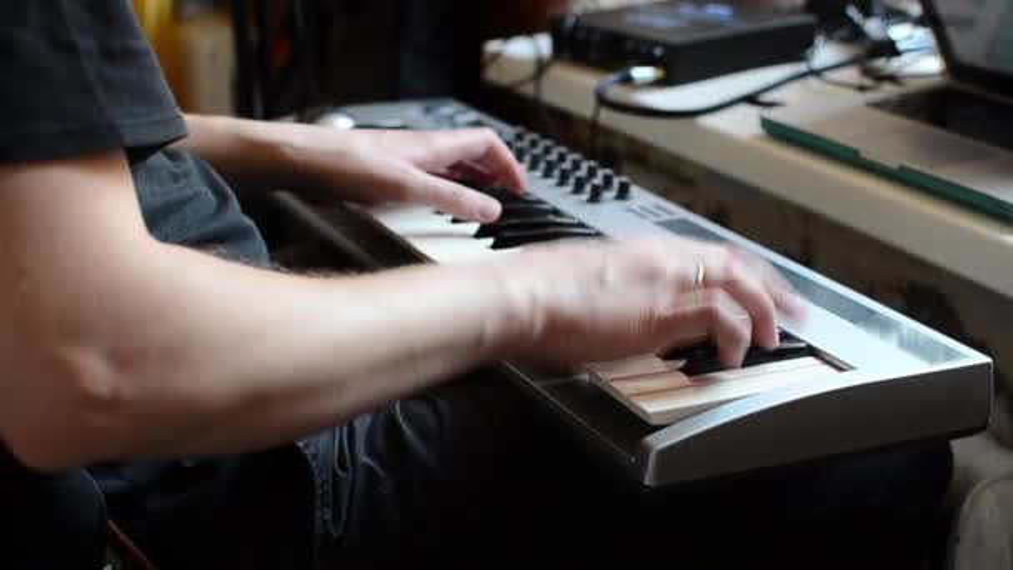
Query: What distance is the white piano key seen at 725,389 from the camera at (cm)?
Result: 113.8
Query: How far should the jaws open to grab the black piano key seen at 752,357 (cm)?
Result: 1.1
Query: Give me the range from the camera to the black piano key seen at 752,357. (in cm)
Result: 117.8
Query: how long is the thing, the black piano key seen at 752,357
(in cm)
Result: 9.6
